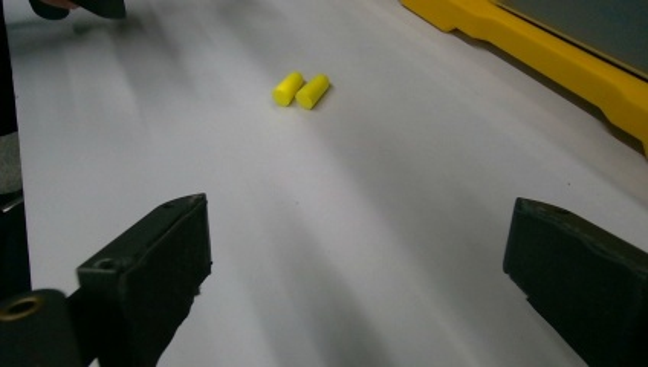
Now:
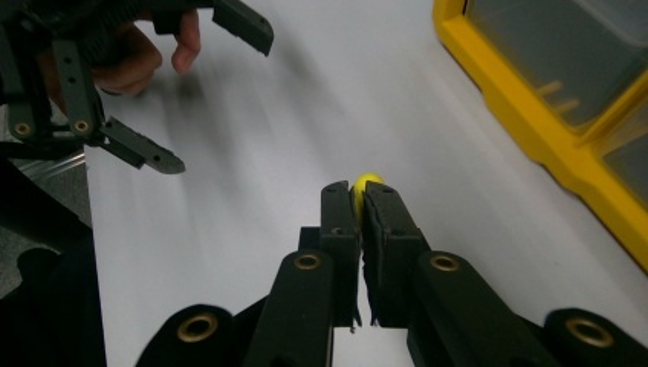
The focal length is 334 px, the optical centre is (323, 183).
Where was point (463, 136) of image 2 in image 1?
[386, 25]
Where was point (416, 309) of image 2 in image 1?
on the gripper
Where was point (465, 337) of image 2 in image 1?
on the gripper
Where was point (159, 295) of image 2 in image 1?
[97, 177]
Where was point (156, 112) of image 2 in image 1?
[102, 43]
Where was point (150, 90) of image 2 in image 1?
[93, 29]
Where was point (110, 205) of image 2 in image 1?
[45, 117]
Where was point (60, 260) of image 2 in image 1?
out of view
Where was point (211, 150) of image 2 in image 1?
[154, 63]
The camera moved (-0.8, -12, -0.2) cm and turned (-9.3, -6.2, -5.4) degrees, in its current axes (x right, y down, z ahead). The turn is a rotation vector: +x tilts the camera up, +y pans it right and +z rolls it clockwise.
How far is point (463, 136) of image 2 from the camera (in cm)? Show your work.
Match in image 1: (386, 25)
Lens distortion: small
With the camera's turn undone = (386, 25) rotated by (9.3, 6.2, 5.4) degrees = (452, -44)
Shift in y = -44 - 136 = -180 px
Pixels from centre = -44 - 183 = -227 px
Depth = (focal length × move down - pixels from centre × move ahead) / shift = (334 × (-12) - (-227) × (-0.2)) / (-180) = (-4008 - 45.4) / (-180) = -4053.4 / (-180) = 22.5 cm
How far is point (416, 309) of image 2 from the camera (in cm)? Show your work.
Match in image 1: it moves with the camera, so can't triangulate
Depth ≈ 6.9 cm
